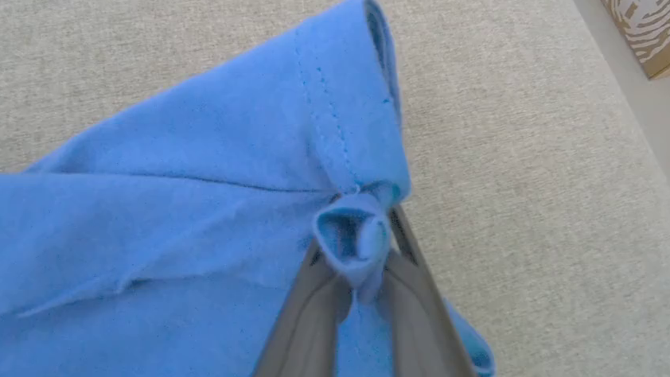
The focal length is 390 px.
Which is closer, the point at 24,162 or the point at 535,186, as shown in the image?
the point at 24,162

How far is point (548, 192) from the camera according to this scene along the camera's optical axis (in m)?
0.186

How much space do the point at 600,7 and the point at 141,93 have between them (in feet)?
2.604

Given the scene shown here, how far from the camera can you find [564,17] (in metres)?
0.222

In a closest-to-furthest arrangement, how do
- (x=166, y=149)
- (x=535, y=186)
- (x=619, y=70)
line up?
1. (x=166, y=149)
2. (x=535, y=186)
3. (x=619, y=70)

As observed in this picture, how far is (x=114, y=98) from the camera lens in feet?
0.563

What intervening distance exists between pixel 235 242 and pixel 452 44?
0.150 meters

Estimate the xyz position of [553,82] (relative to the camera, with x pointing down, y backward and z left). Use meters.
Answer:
(-0.058, -0.205, -0.121)

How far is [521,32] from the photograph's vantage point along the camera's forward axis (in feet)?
0.693

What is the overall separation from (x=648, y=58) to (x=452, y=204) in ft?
2.190

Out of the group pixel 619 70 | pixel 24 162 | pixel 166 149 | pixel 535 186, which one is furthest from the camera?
pixel 619 70

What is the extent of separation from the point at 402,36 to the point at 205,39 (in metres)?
0.097

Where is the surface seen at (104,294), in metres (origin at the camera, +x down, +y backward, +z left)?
(0.036, -0.141, 0.078)

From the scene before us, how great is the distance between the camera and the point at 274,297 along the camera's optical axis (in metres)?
0.142

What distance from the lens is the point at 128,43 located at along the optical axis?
18.0 cm

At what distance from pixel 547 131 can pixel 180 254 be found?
0.588ft

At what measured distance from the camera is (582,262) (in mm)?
180

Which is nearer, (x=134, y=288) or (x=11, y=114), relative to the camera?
(x=134, y=288)

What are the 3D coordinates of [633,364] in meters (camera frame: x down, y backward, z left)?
(0.081, -0.173, -0.136)

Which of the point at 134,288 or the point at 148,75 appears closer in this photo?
the point at 134,288

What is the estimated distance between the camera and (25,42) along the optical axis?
176 mm

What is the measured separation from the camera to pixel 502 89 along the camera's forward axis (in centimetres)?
19.8

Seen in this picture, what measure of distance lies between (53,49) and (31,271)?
101 mm
